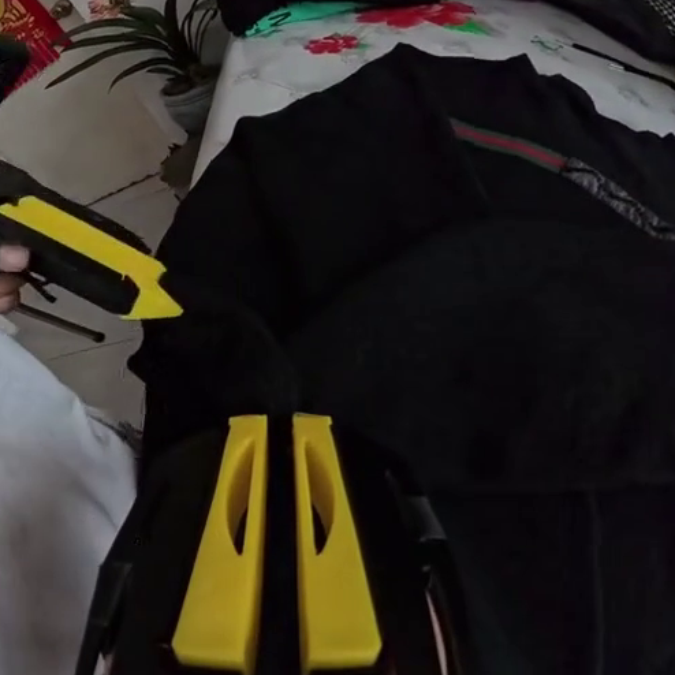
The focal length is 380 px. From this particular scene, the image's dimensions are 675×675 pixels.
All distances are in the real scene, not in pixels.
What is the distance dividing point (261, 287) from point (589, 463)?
224 mm

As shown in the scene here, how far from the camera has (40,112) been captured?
4.073 feet

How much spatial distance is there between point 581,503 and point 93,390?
1.514 meters

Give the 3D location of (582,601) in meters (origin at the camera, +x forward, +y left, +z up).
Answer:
(0.147, -0.136, -0.122)

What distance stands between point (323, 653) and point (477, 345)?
189 mm

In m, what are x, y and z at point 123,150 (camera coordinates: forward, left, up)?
(1.517, 0.919, 0.914)

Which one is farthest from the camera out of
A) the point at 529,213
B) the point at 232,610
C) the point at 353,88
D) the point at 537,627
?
the point at 353,88

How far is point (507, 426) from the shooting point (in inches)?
7.59

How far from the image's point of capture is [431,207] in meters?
0.276

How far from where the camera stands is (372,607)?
0.058 meters

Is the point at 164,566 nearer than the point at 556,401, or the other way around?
the point at 164,566

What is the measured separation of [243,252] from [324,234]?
0.059m

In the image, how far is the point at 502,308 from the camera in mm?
223

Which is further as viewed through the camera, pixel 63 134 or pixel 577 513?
pixel 63 134

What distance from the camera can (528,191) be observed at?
281 millimetres

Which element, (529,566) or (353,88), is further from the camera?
(353,88)

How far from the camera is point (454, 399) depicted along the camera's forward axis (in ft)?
0.656

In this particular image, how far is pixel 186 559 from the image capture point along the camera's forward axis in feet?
0.204

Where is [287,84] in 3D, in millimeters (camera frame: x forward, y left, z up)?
(429, 46, 315)

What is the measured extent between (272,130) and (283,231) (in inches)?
5.04

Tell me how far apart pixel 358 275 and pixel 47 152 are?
1.996 m

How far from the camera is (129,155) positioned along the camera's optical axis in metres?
1.544

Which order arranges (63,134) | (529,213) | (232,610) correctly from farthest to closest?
1. (63,134)
2. (529,213)
3. (232,610)
